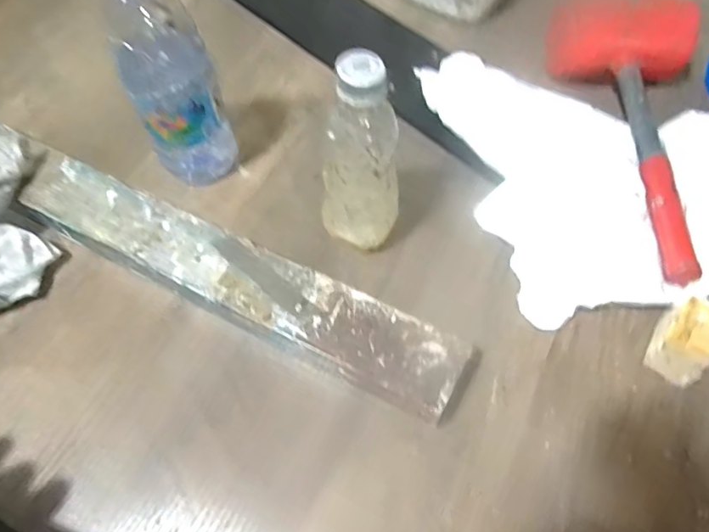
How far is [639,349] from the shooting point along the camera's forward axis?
394mm

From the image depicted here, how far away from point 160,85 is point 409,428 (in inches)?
12.15

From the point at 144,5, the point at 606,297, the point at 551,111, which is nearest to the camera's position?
the point at 144,5

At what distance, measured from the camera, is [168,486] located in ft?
1.156

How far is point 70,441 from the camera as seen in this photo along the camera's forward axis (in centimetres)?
36.9

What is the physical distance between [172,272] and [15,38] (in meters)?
0.408

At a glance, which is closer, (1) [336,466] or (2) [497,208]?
(1) [336,466]

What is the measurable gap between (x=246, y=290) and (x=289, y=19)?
17.15 inches

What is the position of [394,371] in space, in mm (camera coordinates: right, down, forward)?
(28, 73, 354)

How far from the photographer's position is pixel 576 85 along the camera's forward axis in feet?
1.770

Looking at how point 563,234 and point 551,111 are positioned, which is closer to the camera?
point 563,234

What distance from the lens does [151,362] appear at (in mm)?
395

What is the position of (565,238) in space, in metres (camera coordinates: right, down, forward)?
(0.178, -0.023, 0.428)

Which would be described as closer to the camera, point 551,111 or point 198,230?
point 198,230

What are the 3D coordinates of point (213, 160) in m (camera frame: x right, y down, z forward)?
(-0.125, -0.093, 0.461)

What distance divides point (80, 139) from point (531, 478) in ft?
1.684

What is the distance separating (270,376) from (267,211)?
0.155 meters

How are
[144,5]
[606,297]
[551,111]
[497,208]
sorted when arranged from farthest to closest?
[551,111], [497,208], [606,297], [144,5]

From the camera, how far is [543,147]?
1.529 ft

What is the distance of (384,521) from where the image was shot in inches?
13.36

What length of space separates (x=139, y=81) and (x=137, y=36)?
32 millimetres

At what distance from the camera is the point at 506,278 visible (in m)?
0.420

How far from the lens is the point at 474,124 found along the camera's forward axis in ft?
1.567
